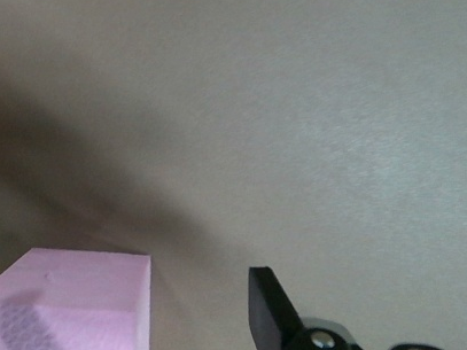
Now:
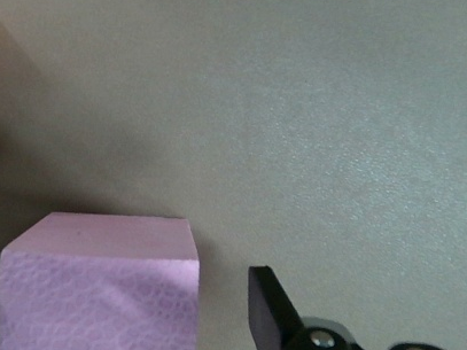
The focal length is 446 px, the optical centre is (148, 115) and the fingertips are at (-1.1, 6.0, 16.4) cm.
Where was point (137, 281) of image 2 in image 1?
[84, 328]
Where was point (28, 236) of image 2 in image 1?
[3, 279]
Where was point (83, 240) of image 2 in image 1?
[46, 284]
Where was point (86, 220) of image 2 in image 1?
[57, 259]
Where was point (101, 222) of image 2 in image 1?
[70, 260]
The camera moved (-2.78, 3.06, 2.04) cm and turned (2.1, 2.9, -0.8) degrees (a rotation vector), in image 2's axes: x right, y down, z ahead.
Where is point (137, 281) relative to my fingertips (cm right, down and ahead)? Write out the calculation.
In image 1: (84, 328)
Lens distortion: small
With the camera's turn undone = (84, 328) rotated by (-2.1, -2.9, 0.8) degrees = (56, 349)
Shift in x = 56 - 137 = -81 px
Pixels from centre = 56 - 148 = -92 px
Depth = (focal length × move right - pixels from centre × move ahead) / shift = (446 × (-2.78) - (-92) × 2.04) / (-81) = (-1239.88 - (-187.68)) / (-81) = -1052.2 / (-81) = 13.0 cm
Right of the camera = (x - centre x) × depth / focal length = (137 - 148) × 13.0 / 446 = -0.3 cm
Down from the camera = (y - centre y) × depth / focal length = (281 - 115) × 13.0 / 446 = 4.8 cm
From the fingertips = (right, down, depth) - fingertips = (-0.3, 4.8, 13.0) - (-1.1, 6.0, 16.4) = (0.8, -1.2, -3.4) cm
Between the fingers? maybe
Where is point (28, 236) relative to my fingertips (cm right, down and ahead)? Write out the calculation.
In image 1: (3, 279)
Lens distortion: small
With the camera's turn undone = (3, 279) rotated by (-2.1, -2.9, 0.8) degrees = (-27, 299)
Shift in y = 299 - 236 = 63 px
Pixels from centre = 299 - 115 = 184 px
Depth = (focal length × move down - pixels from centre × move ahead) / shift = (446 × 3.06 - 184 × 2.04) / 63 = (1364.76 - 375.36) / 63 = 989.4 / 63 = 15.7 cm
Right of the camera = (x - centre x) × depth / focal length = (28 - 148) × 15.7 / 446 = -4.2 cm
Down from the camera = (y - centre y) × depth / focal length = (236 - 115) × 15.7 / 446 = 4.3 cm
From the fingertips = (right, down, depth) - fingertips = (-4.2, 4.3, 15.7) - (-1.1, 6.0, 16.4) = (-3.1, -1.7, -0.7) cm
Between the fingers? no
